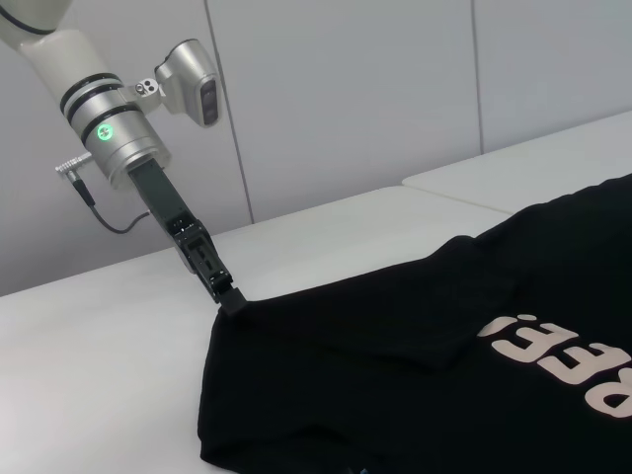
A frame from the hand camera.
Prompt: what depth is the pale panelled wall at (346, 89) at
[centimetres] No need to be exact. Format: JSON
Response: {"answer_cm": 88}

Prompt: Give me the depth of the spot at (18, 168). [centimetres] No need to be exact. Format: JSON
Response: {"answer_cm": 75}

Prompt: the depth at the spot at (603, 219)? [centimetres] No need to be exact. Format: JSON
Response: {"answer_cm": 62}

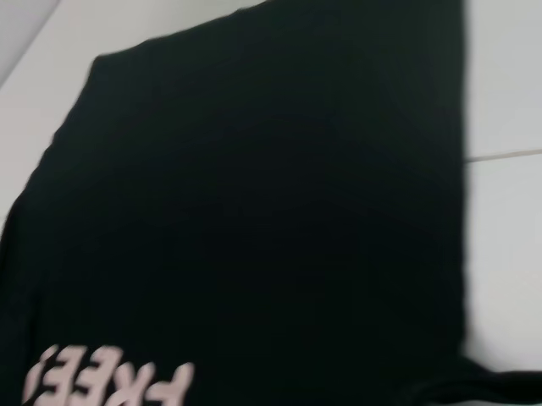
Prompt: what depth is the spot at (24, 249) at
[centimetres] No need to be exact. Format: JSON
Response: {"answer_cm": 57}

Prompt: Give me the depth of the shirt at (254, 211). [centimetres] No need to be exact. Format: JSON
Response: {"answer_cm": 43}

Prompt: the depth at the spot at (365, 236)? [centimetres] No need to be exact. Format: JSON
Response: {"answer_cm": 36}

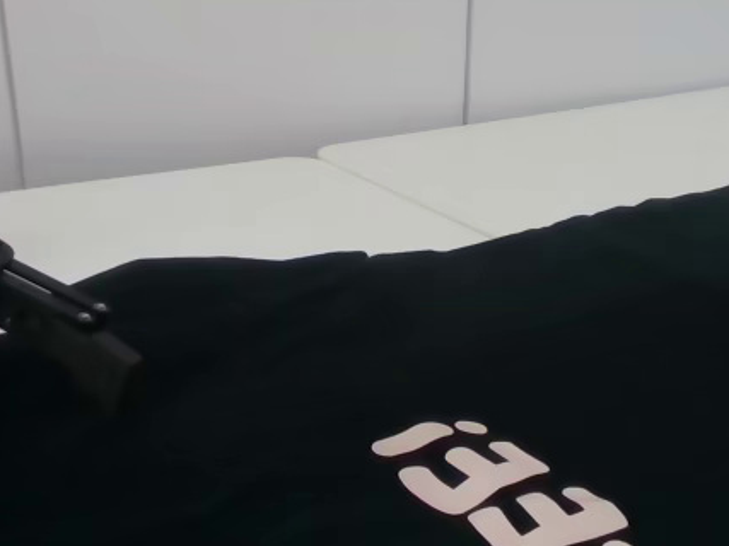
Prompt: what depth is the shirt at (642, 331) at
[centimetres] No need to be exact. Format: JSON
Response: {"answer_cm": 53}

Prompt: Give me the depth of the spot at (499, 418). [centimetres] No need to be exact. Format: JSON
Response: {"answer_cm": 45}

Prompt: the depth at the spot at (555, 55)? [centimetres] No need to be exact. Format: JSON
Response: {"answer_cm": 101}

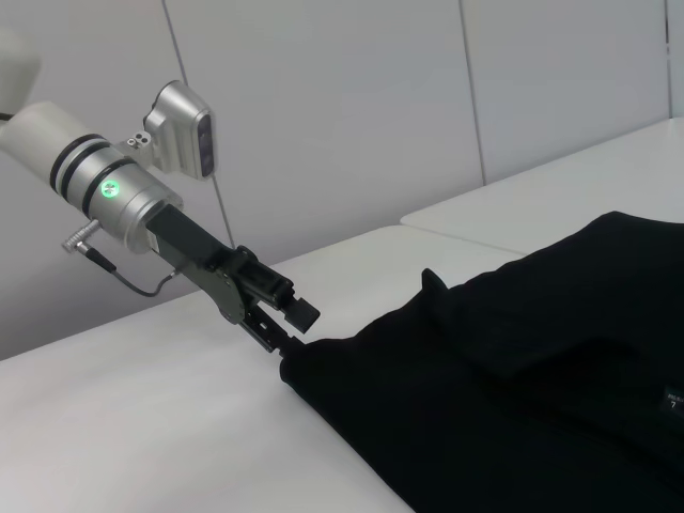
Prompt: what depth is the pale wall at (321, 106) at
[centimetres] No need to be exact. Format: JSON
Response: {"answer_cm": 86}

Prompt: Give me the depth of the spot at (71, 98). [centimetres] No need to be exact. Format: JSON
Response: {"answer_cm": 74}

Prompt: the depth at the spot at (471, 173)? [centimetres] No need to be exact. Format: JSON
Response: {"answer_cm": 99}

